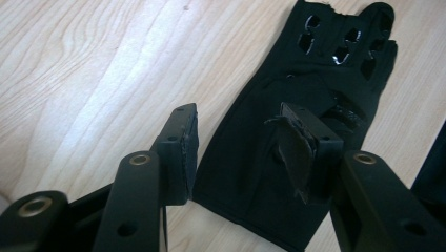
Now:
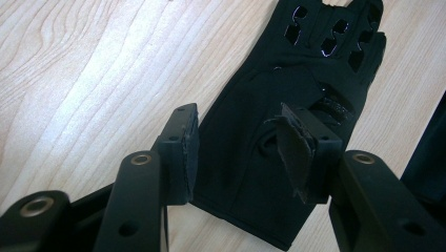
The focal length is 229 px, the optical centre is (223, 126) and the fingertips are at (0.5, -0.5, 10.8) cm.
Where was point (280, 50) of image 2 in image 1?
[293, 59]
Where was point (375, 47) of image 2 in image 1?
[387, 55]
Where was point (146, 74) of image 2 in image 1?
[162, 81]
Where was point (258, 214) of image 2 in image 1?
[272, 220]
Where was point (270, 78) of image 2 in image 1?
[284, 86]
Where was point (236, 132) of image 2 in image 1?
[250, 139]
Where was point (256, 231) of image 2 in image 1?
[270, 236]
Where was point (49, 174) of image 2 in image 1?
[70, 178]
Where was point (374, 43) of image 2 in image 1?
[386, 51]
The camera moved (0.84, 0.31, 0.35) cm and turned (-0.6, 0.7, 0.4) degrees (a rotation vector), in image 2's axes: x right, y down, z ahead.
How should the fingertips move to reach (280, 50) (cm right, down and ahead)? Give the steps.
In image 1: (293, 59)
Lens distortion: small
Without the rotation = (293, 59) rotated by (0.6, -0.7, -0.4) degrees = (290, 56)
Shift in x = 290 - 280 = 10 px
Pixels from centre = 290 - 223 = 67 px
Depth = (focal length × move right - pixels from centre × move ahead) / shift = (229 × 0.84 - 67 × 0.35) / 10 = (192.36 - 23.45) / 10 = 168.91 / 10 = 16.9 cm
Right of the camera = (x - centre x) × depth / focal length = (280 - 223) × 16.9 / 229 = 4.2 cm
Down from the camera = (y - centre y) × depth / focal length = (50 - 126) × 16.9 / 229 = -5.6 cm
Offset = (right, down, depth) - fingertips = (4.2, -5.6, 16.9) - (0.5, -0.5, 10.8) = (3.7, -5.1, 6.1) cm
Is that point where the fingertips would close? no
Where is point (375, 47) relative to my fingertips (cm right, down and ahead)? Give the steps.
In image 1: (387, 55)
Lens distortion: small
Without the rotation = (387, 55) rotated by (0.6, -0.7, -0.4) degrees = (383, 52)
Shift in x = 383 - 375 = 8 px, too small to triangulate
Depth by eye ≈ 18.4 cm
Right of the camera ≈ 12.4 cm
Down from the camera ≈ -6.4 cm
Offset = (right, down, depth) - fingertips = (12.4, -6.4, 18.4) - (0.5, -0.5, 10.8) = (11.9, -5.9, 7.6) cm
Is that point where the fingertips would close? no
